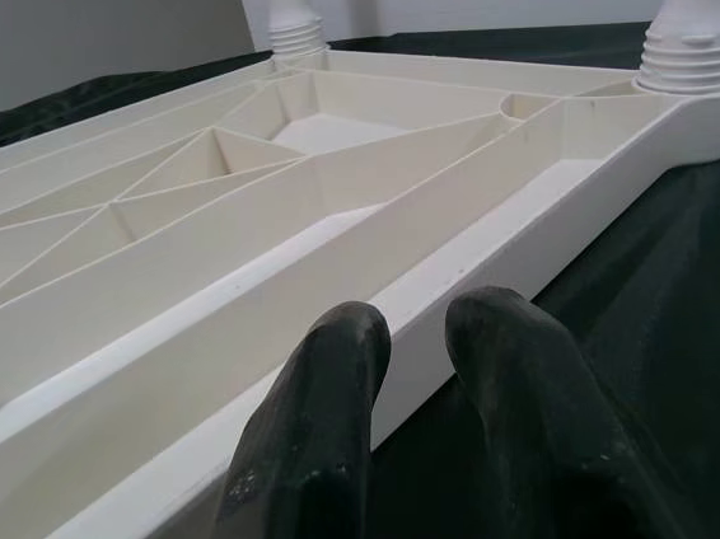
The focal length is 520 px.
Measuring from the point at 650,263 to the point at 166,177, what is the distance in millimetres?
215

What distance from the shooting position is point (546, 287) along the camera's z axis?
178 mm

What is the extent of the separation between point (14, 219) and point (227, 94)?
0.566ft

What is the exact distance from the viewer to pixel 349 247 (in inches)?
6.45

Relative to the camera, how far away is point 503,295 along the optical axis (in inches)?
3.56

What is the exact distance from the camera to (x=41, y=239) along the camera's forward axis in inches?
8.87

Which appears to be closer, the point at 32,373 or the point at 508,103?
the point at 32,373

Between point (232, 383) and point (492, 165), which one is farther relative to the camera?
point (492, 165)

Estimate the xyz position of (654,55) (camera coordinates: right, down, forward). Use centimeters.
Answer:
(12.5, -9.1, 21.2)

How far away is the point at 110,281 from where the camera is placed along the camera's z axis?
7.29 inches

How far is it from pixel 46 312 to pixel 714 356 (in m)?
0.207

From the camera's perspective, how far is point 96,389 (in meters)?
0.126

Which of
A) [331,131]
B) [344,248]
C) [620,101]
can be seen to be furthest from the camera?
[331,131]

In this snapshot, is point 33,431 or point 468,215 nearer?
point 33,431

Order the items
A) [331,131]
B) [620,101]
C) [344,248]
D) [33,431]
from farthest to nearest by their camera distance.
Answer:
1. [331,131]
2. [620,101]
3. [344,248]
4. [33,431]

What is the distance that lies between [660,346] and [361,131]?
0.237 metres

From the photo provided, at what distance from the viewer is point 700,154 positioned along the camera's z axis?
223 mm

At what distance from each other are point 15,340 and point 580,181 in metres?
0.200

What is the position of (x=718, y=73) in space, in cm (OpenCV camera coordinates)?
(14.4, -7.9, 20.0)

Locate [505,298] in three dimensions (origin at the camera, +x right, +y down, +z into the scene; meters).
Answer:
(0.025, 0.005, 0.088)

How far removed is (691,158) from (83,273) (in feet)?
0.836

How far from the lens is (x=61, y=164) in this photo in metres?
0.321

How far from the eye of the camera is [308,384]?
0.069 metres
